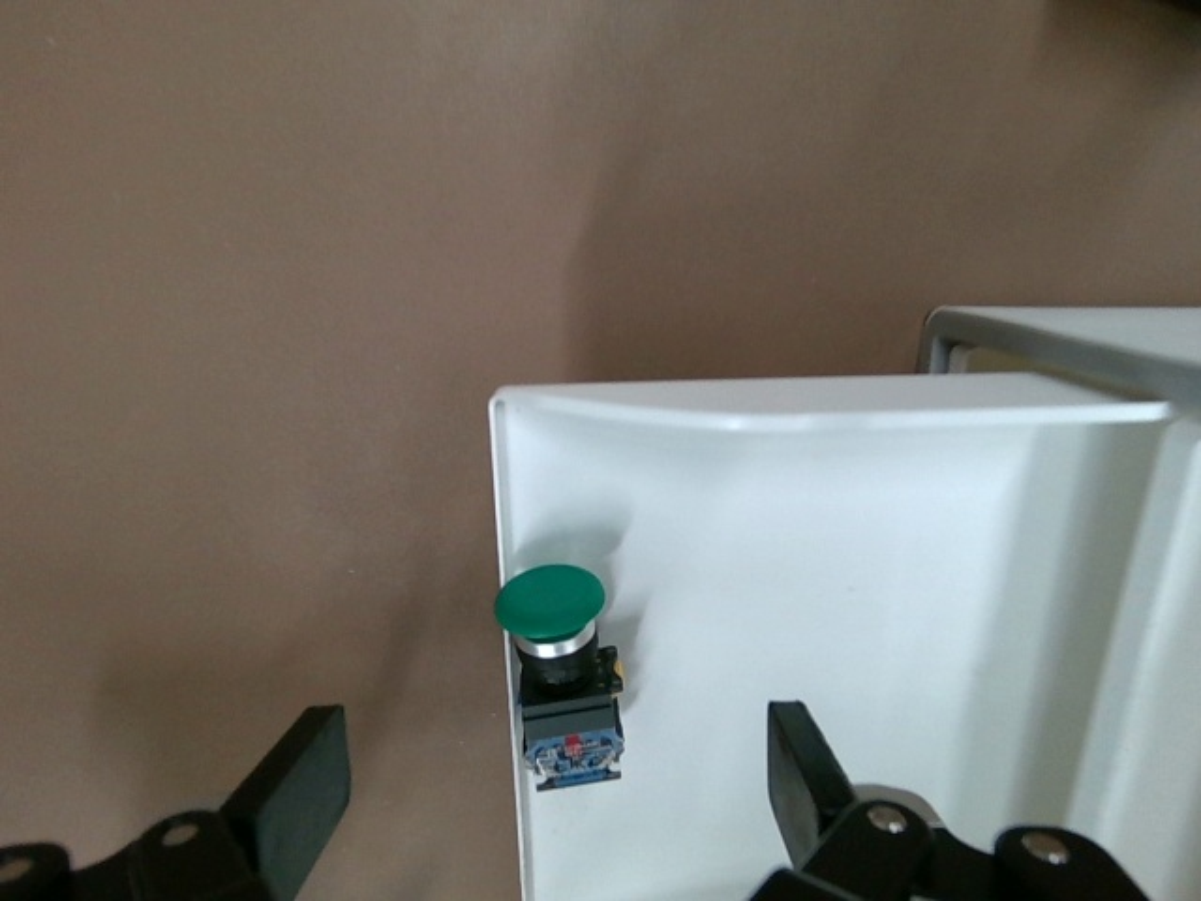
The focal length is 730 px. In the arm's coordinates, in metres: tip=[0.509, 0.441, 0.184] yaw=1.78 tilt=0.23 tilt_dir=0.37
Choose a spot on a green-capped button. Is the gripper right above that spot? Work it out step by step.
Green-capped button: pixel (548, 601)
Spot straight below the gripper: (560, 521)
Offset right in the image ≈ -0.004 m
Offset up in the image ≈ -0.015 m
Image right, in the arm's axes = (cos(yaw), sin(yaw)) = (cos(1.78), sin(1.78)) = (-0.208, 0.978)
Image up, in the arm's axes = (-sin(yaw), cos(yaw)) = (-0.978, -0.208)
Move = offset right * image right + offset up * image up = -0.004 * (-0.208, 0.978) + (-0.015) * (-0.978, -0.208) = (0.016, -0.001) m
Target = tip + move = (0.509, 0.441) + (0.016, -0.001) = (0.525, 0.440) m
Distance to move = sqrt(0.016^2 + (-0.001)^2) = 0.016 m
Lined up (within 0.02 m)? 0.016 < 0.02, so yes
